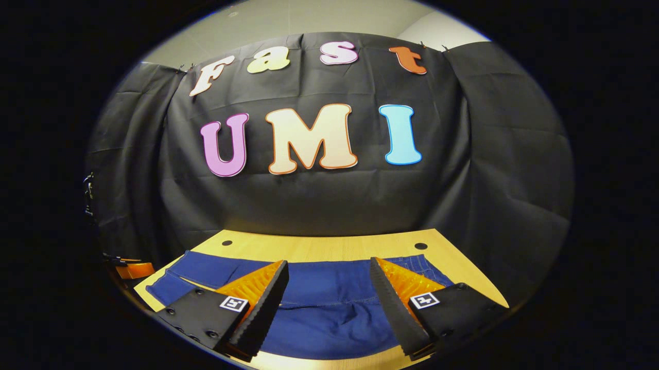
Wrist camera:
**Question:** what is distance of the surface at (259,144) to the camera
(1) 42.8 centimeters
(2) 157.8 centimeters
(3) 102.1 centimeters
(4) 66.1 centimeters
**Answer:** (4) 66.1 centimeters

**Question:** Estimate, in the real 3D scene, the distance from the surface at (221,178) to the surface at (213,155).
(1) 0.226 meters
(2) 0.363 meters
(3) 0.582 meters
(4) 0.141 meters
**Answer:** (4) 0.141 meters

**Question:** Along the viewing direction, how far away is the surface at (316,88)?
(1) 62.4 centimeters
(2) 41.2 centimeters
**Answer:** (1) 62.4 centimeters

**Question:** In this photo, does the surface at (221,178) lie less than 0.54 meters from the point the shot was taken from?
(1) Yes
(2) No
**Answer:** (2) No

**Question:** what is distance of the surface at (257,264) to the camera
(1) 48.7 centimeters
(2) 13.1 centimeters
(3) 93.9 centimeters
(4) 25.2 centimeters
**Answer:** (1) 48.7 centimeters

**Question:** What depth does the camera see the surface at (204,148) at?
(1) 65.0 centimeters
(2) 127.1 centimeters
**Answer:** (1) 65.0 centimeters

